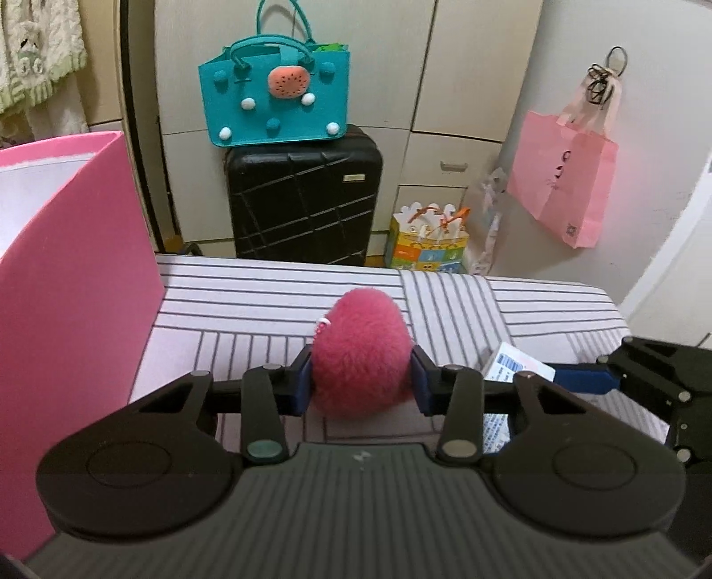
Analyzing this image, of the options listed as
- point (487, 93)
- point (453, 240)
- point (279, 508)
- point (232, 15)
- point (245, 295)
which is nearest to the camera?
point (279, 508)

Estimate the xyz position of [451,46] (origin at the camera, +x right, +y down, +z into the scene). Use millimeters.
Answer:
(246, -615, 718)

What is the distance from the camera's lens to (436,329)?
0.204m

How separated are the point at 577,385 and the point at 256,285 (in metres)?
0.208

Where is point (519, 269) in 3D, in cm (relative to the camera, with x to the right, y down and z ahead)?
(49.8, -2.0, 95.4)

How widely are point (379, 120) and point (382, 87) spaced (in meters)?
0.099

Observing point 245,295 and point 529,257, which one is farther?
point 529,257

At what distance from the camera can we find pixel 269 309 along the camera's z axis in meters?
0.196

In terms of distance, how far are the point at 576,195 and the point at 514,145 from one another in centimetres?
39.1

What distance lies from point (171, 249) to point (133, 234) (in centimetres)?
110.9

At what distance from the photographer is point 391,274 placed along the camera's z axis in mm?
234

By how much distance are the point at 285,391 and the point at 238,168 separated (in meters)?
0.627

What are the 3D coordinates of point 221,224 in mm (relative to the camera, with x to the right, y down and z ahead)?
(-427, -158, 963)

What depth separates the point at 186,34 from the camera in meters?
0.549

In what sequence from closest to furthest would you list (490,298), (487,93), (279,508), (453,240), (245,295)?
(279,508), (245,295), (490,298), (487,93), (453,240)

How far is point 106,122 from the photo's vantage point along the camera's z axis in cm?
71.5

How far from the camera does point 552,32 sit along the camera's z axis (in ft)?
2.157

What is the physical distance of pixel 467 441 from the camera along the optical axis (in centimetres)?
6.0

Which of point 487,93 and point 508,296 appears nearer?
point 508,296

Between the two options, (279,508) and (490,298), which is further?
(490,298)

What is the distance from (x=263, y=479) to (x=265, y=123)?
0.684m

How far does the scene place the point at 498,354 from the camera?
0.546 feet

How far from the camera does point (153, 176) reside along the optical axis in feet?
3.166
